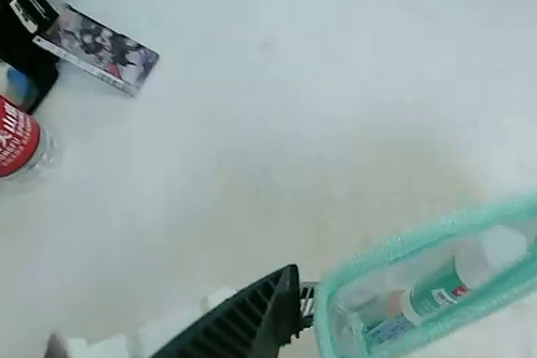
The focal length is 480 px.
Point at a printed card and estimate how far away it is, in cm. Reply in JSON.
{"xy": [97, 46], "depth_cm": 45.3}
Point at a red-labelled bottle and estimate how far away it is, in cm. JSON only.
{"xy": [1, 140], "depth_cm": 38.6}
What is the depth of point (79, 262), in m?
0.399
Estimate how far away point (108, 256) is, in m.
0.395
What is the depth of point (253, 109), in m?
0.416
